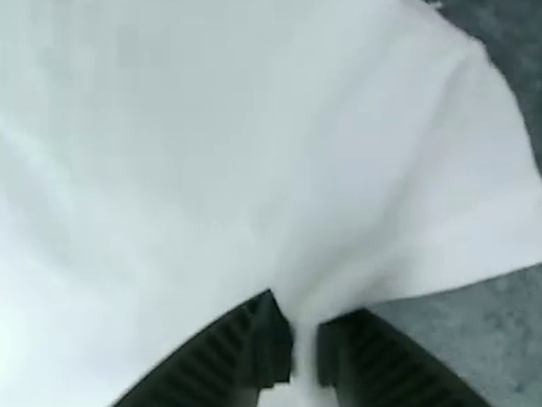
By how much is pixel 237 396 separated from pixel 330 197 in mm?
49

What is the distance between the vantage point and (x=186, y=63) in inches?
5.36

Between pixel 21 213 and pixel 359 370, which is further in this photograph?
pixel 21 213

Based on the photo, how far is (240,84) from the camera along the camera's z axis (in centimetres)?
13.4

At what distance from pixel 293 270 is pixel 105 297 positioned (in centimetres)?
5.0

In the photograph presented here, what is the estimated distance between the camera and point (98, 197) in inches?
5.93

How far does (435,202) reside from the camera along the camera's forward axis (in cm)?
12.7

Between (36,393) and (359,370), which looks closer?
(359,370)

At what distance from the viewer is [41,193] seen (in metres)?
0.15

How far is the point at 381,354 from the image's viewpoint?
0.11 meters

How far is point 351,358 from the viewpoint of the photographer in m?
0.11

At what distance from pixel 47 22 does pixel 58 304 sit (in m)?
0.07

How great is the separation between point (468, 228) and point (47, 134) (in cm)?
9.7

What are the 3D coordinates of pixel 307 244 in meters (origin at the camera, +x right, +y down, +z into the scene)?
(0.008, 0.009, 0.137)

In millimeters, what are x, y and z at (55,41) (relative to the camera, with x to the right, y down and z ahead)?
(-47, -36, 143)

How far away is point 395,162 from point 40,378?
0.11m

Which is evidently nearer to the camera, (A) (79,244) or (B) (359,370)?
(B) (359,370)

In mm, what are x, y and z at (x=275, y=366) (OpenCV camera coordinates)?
(1, 31, 119)

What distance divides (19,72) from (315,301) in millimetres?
84

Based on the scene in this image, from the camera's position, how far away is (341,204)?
13.2 centimetres

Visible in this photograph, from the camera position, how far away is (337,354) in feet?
0.39
